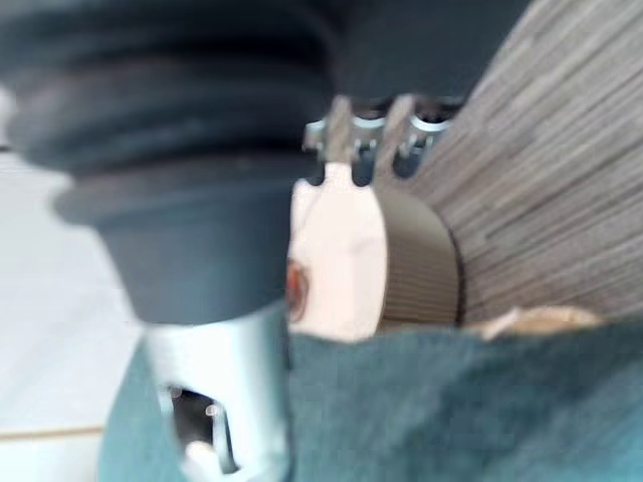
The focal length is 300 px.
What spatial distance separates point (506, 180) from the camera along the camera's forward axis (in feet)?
2.15

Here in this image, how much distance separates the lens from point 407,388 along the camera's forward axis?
0.11 m

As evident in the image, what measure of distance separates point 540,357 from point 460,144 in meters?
0.80

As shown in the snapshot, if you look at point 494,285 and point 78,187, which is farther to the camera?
point 494,285

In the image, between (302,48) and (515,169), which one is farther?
(515,169)

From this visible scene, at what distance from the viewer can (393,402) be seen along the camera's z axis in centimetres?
10.9

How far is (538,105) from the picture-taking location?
63.0 cm

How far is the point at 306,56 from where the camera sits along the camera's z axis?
1.74 inches

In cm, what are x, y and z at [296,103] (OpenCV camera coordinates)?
(-0.2, -2.2, 4.5)

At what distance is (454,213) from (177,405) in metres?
0.80

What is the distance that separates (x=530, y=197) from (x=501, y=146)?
0.478ft

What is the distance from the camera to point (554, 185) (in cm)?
57.9

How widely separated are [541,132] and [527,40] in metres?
0.23

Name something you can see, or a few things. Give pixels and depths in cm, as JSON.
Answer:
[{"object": "cushion", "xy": [442, 412], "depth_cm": 9.7}]

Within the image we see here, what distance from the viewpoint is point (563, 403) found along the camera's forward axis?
3.12 inches

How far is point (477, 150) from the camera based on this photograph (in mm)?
725

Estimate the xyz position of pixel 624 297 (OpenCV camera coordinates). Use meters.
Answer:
(0.484, 0.071, 0.465)

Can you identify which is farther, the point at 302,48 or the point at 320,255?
the point at 320,255
